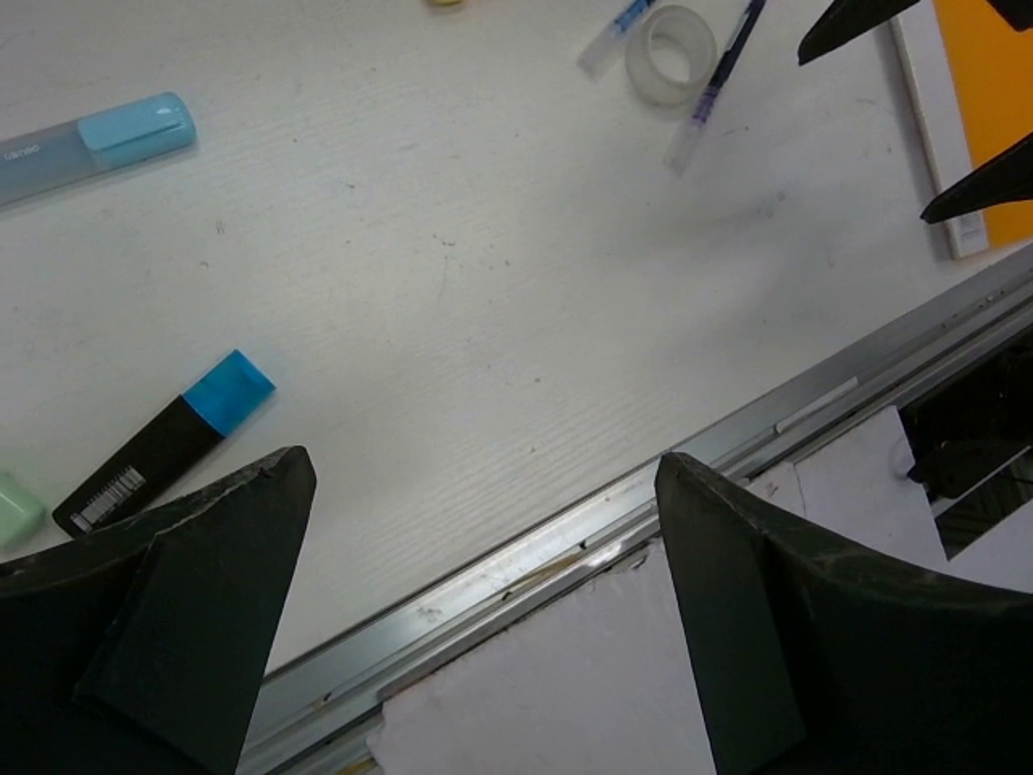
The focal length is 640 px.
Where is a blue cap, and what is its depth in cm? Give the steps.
Pixel: (234, 388)
Endpoints: (202, 418), (253, 367)
Span in pixels = √((253 − 202)² + (418 − 367)²) = 72 px
Real span ≈ 3.2 cm
Depth = focal length × real span / span in pixels = 640 × 3.2 / 72 = 28.4 cm
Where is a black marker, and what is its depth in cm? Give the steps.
Pixel: (202, 415)
Endpoints: (68, 534), (256, 369)
Span in pixels = √((256 − 68)² + (534 − 369)²) = 250 px
Real span ≈ 10.5 cm
Depth = focal length × real span / span in pixels = 640 × 10.5 / 250 = 26.9 cm
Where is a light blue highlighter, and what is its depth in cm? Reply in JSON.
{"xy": [123, 136], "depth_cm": 27.6}
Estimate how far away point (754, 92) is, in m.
0.397
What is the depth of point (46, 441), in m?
0.277
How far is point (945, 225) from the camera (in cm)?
43.7
